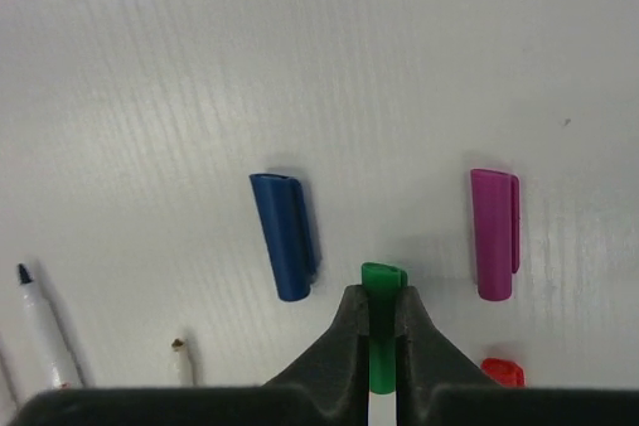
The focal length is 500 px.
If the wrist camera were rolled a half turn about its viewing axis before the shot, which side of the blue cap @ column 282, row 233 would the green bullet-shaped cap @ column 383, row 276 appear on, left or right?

Left.

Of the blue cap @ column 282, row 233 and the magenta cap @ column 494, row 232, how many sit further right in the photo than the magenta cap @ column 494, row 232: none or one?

None.

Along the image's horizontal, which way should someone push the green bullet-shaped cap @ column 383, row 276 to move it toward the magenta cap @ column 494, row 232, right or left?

Right.

